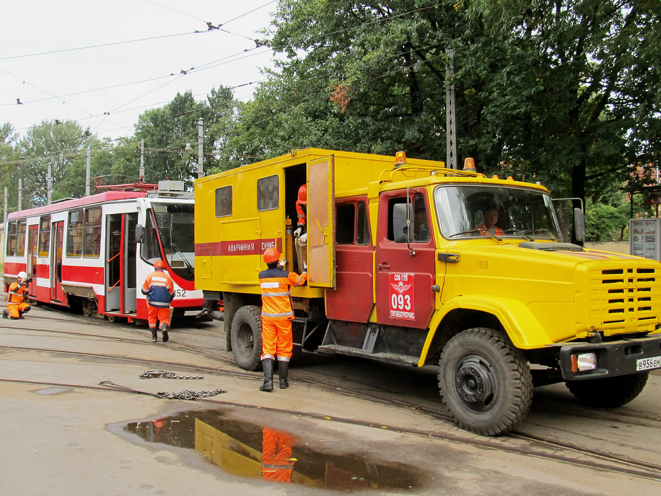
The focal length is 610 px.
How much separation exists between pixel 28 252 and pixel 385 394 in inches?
632

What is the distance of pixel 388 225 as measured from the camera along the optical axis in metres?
7.08

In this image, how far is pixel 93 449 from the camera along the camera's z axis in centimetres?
541

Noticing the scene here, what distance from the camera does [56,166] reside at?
8023 cm

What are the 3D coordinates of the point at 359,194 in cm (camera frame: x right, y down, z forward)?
(36, -65, 752)

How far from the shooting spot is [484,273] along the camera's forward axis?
19.6 ft

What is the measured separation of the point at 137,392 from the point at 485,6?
1013 cm

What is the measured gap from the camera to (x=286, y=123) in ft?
63.5

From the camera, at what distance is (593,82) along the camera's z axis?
1511 centimetres

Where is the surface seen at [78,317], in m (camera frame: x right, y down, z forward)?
(-6.78, 1.86, 16.51)

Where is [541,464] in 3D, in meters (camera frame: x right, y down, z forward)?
(1.73, 1.78, 4.97)

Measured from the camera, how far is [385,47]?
1615 cm

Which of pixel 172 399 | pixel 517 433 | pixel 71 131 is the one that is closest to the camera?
pixel 517 433

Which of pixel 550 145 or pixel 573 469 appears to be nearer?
pixel 573 469

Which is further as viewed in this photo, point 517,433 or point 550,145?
point 550,145

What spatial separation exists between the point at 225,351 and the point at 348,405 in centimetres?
457

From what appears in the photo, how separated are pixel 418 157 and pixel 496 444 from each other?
1355 cm

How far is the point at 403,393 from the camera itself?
7573mm

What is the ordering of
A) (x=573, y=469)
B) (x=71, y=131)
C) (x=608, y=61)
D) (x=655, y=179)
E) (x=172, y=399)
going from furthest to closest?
(x=71, y=131), (x=655, y=179), (x=608, y=61), (x=172, y=399), (x=573, y=469)

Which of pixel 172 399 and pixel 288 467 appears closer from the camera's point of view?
pixel 288 467

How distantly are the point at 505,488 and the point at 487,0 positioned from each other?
10677mm

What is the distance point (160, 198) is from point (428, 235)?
8.88 m

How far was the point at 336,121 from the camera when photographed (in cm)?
1848
